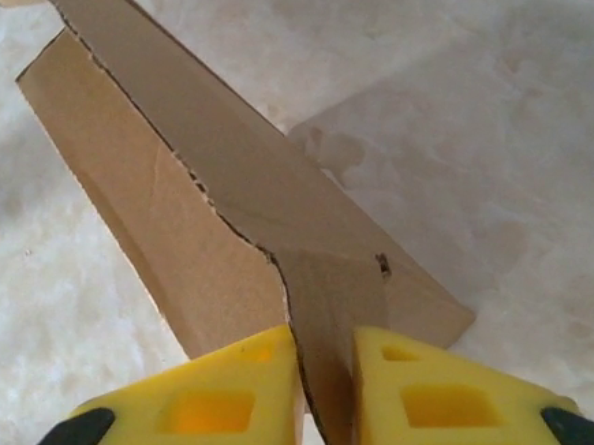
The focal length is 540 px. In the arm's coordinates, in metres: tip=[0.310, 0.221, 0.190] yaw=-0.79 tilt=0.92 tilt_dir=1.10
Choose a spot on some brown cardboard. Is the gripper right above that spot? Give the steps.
Brown cardboard: pixel (249, 191)
Spot straight below the gripper: (330, 353)
Offset right in the picture: about -0.011 m
Offset up in the picture: about 0.027 m
Picture right, in the arm's axes = (cos(yaw), sin(yaw)) = (cos(-0.79), sin(-0.79)) = (0.704, -0.710)
Picture up, in the arm's axes = (-sin(yaw), cos(yaw)) = (0.710, 0.704)
Move = offset right * picture right + offset up * picture up = -0.011 * (0.704, -0.710) + 0.027 * (0.710, 0.704) = (0.011, 0.027) m
Target = tip + move = (0.310, 0.221) + (0.011, 0.027) = (0.321, 0.248) m
Length of the move = sqrt(0.011^2 + 0.027^2) = 0.029 m
Lined up (within 0.02 m)? 0.029 >= 0.02, so no
